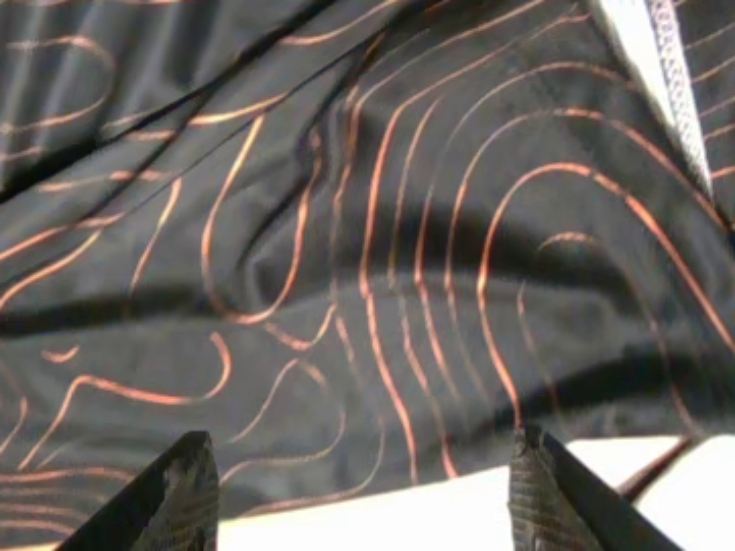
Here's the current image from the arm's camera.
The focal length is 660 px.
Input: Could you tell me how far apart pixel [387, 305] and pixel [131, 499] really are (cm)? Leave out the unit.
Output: 13.1
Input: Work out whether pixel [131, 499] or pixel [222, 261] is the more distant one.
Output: pixel [222, 261]
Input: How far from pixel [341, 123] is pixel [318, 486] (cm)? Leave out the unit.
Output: 13.3
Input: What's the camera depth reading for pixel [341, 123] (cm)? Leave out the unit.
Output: 17.7
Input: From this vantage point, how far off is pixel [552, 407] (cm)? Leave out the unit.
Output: 19.9
